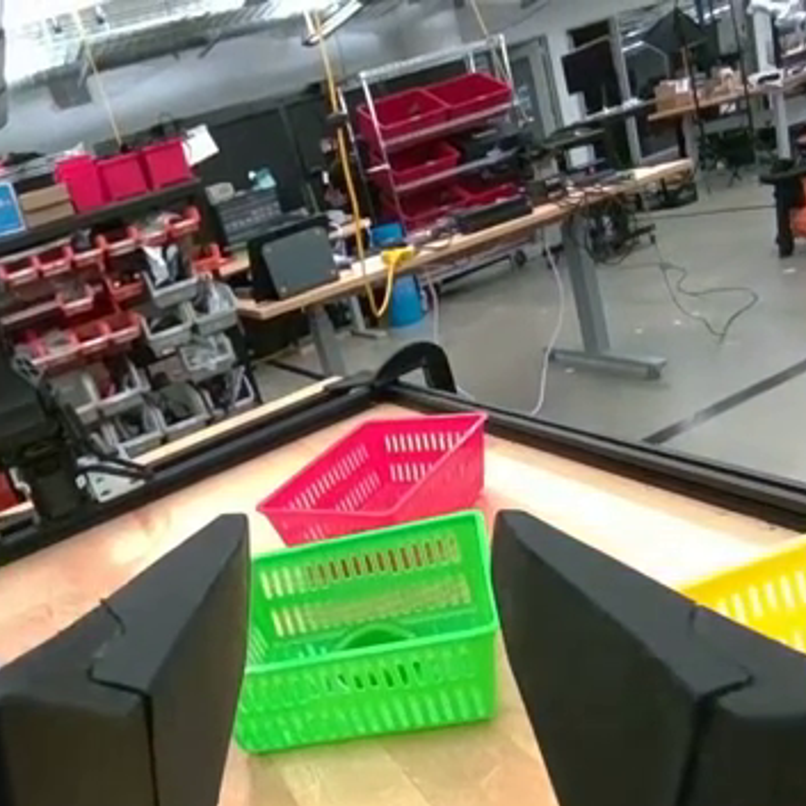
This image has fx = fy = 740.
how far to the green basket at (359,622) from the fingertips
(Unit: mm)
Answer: 342 mm
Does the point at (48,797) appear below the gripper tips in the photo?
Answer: yes
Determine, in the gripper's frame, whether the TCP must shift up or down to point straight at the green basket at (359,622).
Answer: down
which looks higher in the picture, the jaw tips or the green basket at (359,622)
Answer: the jaw tips
